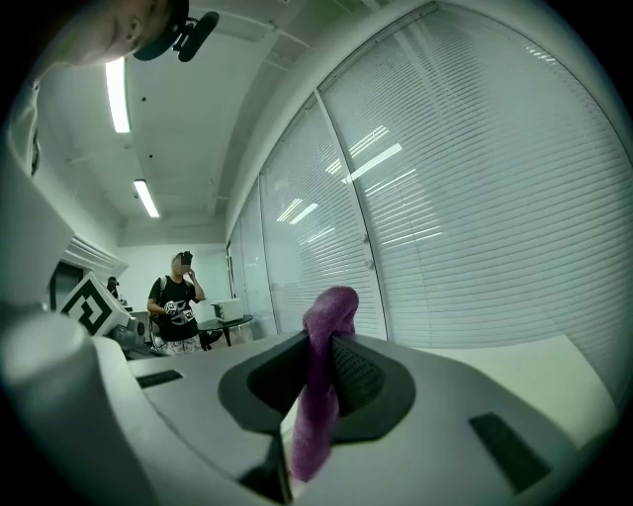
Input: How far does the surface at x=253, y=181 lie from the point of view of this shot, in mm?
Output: about 1687 mm
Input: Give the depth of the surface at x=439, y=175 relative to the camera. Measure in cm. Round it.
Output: about 36 cm
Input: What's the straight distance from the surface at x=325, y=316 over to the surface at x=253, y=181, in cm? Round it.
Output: about 204 cm
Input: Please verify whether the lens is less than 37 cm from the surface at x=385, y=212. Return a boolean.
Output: false
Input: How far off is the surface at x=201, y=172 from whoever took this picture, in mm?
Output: about 2280 mm
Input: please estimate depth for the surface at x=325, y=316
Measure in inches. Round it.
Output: about 4 in
